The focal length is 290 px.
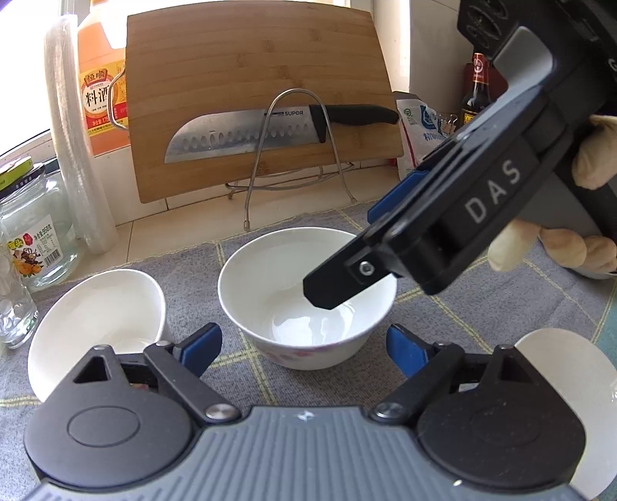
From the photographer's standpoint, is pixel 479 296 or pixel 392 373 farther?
pixel 479 296

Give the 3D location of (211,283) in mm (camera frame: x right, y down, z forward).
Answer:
(-83, 25, 248)

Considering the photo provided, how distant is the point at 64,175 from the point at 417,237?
36.5 cm

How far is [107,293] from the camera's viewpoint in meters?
0.17

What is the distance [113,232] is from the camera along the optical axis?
31.3cm

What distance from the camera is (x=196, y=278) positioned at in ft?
0.83

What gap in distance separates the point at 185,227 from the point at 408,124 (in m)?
0.38

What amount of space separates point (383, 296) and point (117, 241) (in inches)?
13.14

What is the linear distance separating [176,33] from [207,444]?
390 millimetres

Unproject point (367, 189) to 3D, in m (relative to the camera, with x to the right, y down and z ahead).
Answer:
(0.095, -0.100, 0.413)

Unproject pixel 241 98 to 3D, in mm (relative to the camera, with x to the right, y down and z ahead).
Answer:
(-72, -182, 290)

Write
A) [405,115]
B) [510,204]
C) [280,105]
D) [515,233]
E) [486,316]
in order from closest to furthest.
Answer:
[510,204]
[515,233]
[486,316]
[280,105]
[405,115]

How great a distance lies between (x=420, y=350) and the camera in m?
0.10

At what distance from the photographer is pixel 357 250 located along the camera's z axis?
0.10m

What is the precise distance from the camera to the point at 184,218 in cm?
36.0

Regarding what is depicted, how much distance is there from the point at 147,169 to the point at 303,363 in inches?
10.12

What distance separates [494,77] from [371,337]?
55.1 centimetres

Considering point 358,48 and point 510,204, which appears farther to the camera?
point 358,48

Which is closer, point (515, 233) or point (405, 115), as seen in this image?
point (515, 233)

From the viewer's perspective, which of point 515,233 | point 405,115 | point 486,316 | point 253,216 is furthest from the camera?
point 405,115

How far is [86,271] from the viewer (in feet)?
0.89

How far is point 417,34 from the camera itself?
38.1cm

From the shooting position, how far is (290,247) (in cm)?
21.8
